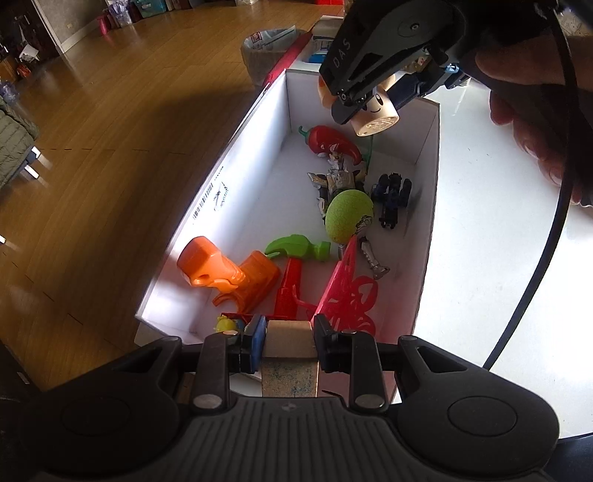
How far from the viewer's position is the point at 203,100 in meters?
0.915

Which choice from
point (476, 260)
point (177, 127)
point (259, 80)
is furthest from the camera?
point (177, 127)

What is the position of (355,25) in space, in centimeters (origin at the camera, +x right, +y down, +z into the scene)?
(2.9, -10.2, 8.7)

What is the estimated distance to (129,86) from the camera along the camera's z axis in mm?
1074

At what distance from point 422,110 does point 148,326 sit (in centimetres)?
36.1

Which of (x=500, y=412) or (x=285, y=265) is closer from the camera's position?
(x=500, y=412)

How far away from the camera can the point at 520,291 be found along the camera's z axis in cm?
28.2

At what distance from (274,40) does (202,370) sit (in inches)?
33.23

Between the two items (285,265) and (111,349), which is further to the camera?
(111,349)

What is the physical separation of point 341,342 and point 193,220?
0.595ft

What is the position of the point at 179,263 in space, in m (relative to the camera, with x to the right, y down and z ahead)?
(-0.078, 0.004, 0.184)

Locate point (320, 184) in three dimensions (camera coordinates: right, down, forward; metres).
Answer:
(0.038, -0.091, 0.339)

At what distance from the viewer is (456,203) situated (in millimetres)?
338

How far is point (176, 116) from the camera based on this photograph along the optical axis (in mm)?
892

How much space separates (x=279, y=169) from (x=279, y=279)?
16.1 cm

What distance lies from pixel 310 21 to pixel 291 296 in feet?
5.662

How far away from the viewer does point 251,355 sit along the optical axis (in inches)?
3.94

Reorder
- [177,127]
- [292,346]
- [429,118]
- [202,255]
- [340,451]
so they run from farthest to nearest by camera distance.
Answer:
[177,127] → [429,118] → [202,255] → [292,346] → [340,451]

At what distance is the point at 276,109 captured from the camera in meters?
0.316

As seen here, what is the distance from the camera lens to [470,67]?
9.8cm

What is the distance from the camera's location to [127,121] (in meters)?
0.932

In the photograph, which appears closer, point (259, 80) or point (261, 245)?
point (261, 245)

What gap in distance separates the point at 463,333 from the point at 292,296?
0.692ft
